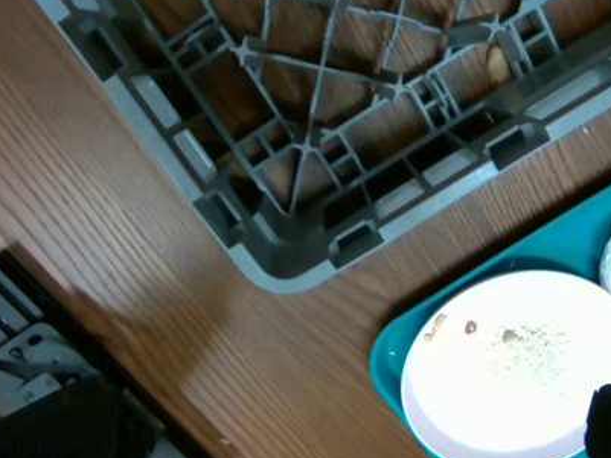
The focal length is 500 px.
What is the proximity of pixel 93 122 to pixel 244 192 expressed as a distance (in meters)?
0.11

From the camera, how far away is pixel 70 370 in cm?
36.9

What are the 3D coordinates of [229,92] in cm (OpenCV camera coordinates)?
(-4.7, -8.7, 31.9)

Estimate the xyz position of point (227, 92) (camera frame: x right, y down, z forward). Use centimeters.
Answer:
(-4.8, -8.7, 31.9)

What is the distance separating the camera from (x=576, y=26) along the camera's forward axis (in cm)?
30.0

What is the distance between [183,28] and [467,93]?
0.18 meters

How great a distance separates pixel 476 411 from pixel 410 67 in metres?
0.28

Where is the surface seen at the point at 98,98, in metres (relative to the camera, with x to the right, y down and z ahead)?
(-0.132, -0.085, 0.332)

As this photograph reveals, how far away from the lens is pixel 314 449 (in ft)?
1.39

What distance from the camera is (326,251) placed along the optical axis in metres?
0.26

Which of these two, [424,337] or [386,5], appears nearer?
[386,5]

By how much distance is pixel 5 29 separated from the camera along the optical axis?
0.32 meters

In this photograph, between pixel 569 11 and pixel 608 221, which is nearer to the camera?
pixel 569 11

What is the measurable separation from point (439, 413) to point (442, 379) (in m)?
0.03

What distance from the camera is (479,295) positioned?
1.189 feet

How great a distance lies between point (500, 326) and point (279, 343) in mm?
172

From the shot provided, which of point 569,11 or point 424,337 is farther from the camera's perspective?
point 424,337

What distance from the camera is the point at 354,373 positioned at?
39.7cm

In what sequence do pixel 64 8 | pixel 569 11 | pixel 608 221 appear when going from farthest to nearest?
1. pixel 608 221
2. pixel 569 11
3. pixel 64 8

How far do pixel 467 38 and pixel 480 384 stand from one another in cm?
26.3

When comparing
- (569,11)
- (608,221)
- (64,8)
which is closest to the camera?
(64,8)

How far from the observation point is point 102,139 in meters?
0.34

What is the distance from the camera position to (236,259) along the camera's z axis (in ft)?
0.84
